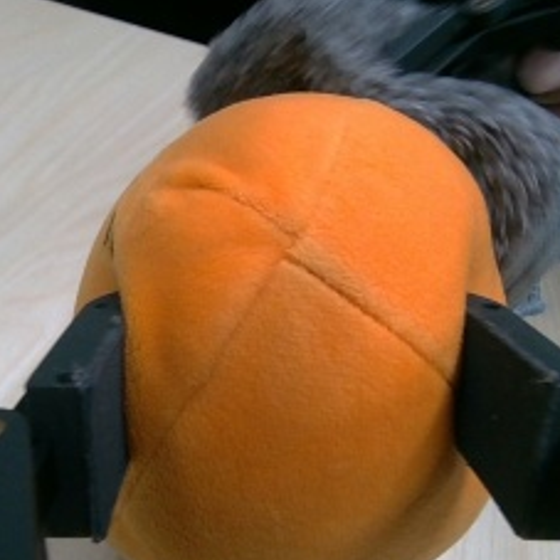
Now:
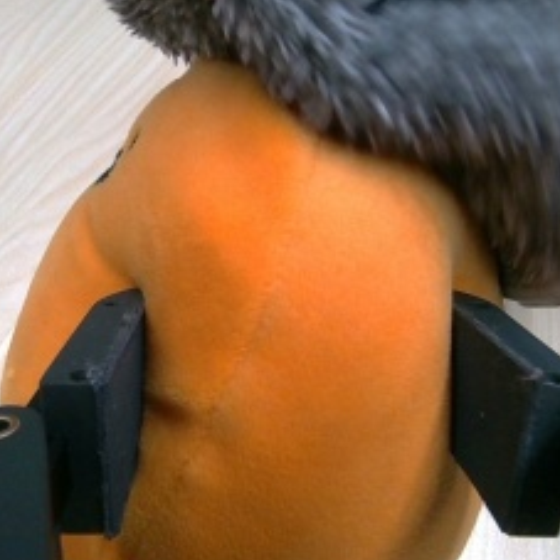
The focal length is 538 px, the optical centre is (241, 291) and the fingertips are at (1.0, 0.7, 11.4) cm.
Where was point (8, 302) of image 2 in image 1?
[33, 317]
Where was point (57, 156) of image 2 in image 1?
[87, 186]
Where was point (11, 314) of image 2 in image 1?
[36, 328]
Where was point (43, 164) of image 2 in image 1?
[72, 191]
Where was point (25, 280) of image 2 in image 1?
[52, 298]
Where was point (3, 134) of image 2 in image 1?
[35, 160]
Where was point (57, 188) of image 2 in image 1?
[86, 216]
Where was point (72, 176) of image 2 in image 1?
[100, 206]
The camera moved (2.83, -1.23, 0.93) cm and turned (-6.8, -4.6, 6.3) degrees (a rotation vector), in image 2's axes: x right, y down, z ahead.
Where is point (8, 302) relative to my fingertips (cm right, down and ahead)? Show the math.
Match in image 1: (33, 317)
Lens distortion: small
Without the rotation = (33, 317) rotated by (6.8, 4.6, -6.3) degrees = (82, 273)
Disparity in x = 82 - 8 = 74 px
Pixels from centre = 82 - 241 = -159 px
Depth = (focal length × move right - pixels from centre × move ahead) / disparity = (538 × 2.83 - (-159) × 0.93) / 74 = (1522.54 - (-147.87)) / 74 = 1670.41 / 74 = 22.6 cm
Right of the camera = (x - centre x) × depth / focal length = (8 - 241) × 22.6 / 538 = -9.8 cm
Down from the camera = (y - centre y) × depth / focal length = (302 - 291) × 22.6 / 538 = 0.5 cm
From the fingertips = (right, down, depth) - fingertips = (-9.8, 0.5, 22.6) - (1.0, 0.7, 11.4) = (-10.8, -0.2, 11.2) cm
Is that point where the fingertips would close? no
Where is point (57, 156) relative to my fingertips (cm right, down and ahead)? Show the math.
Match in image 1: (87, 186)
Lens distortion: small
Without the rotation = (87, 186) rotated by (6.8, 4.6, -6.3) degrees = (115, 136)
Disparity in x = 115 - 57 = 58 px
Pixels from centre = 115 - 241 = -126 px
Depth = (focal length × move right - pixels from centre × move ahead) / disparity = (538 × 2.83 - (-126) × 0.93) / 58 = (1522.54 - (-117.18)) / 58 = 1639.72 / 58 = 28.3 cm
Right of the camera = (x - centre x) × depth / focal length = (57 - 241) × 28.3 / 538 = -9.7 cm
Down from the camera = (y - centre y) × depth / focal length = (156 - 291) × 28.3 / 538 = -7.1 cm
From the fingertips = (right, down, depth) - fingertips = (-9.7, -7.1, 28.3) - (1.0, 0.7, 11.4) = (-10.7, -7.8, 16.9) cm
Is that point where the fingertips would close? no
